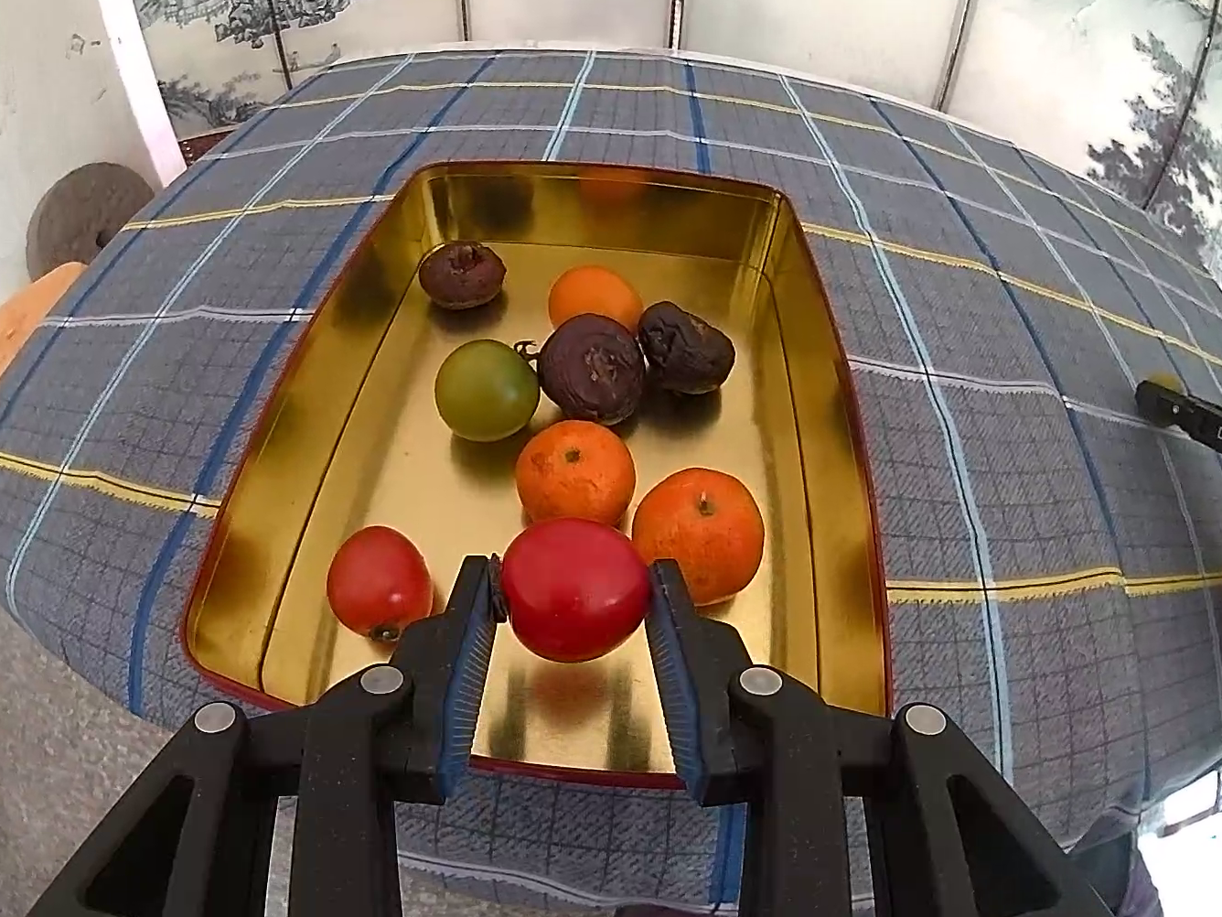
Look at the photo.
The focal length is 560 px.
- the green tomato at pixel (485, 391) est. width: 35mm.
- nearer to lens (the gold tin / the red tomato at pixel (574, 587)): The red tomato.
- the gold tin at pixel (803, 320) ↔ the red tomato at pixel (574, 587) distance: 150mm.
